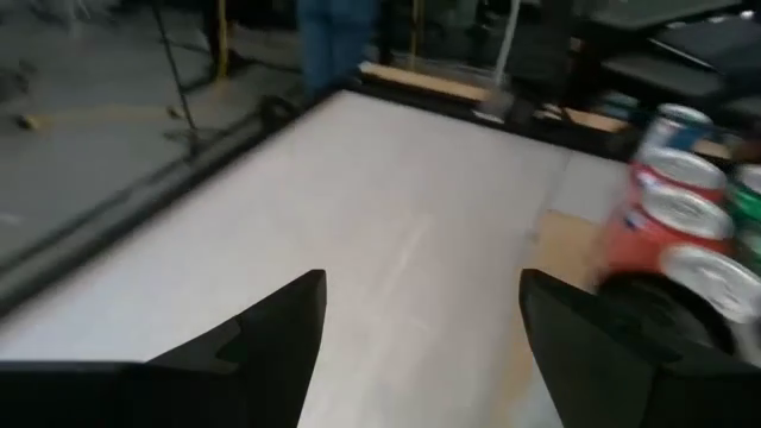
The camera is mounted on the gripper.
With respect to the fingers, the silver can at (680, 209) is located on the right.
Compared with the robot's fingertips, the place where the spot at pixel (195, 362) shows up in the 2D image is lower.
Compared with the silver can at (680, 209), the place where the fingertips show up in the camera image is lower.
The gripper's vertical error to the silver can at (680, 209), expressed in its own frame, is 1.2 in down.
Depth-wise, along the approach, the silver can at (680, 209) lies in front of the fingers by 6.2 in.
